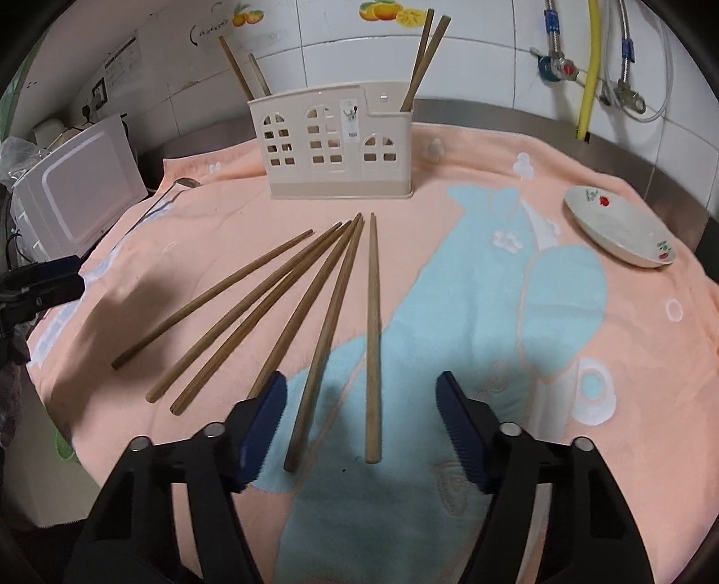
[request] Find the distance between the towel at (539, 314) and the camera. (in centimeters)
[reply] 17.8
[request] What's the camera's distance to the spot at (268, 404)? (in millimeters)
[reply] 91
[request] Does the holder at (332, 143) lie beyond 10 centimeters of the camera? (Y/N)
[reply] Y
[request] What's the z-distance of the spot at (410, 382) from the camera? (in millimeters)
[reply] 156
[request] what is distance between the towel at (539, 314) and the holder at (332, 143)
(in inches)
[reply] 10.6
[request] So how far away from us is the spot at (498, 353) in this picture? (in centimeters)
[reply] 16.1
